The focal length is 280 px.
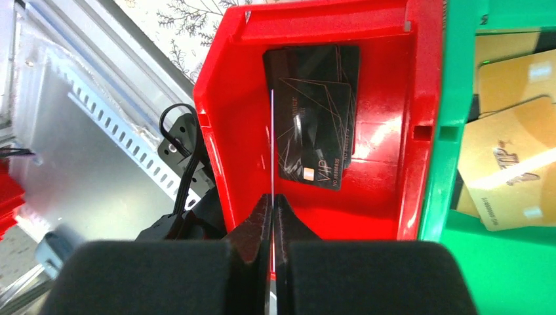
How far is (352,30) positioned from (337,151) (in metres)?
0.09

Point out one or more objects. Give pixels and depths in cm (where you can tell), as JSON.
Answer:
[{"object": "green bin", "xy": [439, 131], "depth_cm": 11.6}, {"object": "thin card", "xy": [271, 144]}]

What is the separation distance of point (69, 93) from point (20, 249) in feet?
5.66

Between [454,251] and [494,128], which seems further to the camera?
[454,251]

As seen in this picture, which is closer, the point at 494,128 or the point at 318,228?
the point at 494,128

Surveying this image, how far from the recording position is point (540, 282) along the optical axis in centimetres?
17.3

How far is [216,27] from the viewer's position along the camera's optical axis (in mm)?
214

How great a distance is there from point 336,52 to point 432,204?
10.8 cm

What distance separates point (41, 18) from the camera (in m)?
0.28

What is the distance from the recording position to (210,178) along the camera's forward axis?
0.29m

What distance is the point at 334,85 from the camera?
18.9cm

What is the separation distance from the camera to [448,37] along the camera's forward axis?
0.378 ft

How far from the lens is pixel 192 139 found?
276 millimetres

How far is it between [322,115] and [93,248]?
18.1cm

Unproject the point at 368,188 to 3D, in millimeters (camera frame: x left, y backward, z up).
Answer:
(-71, -225, -22)

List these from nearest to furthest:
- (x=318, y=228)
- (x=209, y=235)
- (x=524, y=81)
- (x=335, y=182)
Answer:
(x=524, y=81) → (x=209, y=235) → (x=335, y=182) → (x=318, y=228)

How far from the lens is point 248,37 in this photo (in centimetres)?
16.3

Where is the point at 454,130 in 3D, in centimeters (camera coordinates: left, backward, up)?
(-7.1, -11.3, 1.2)
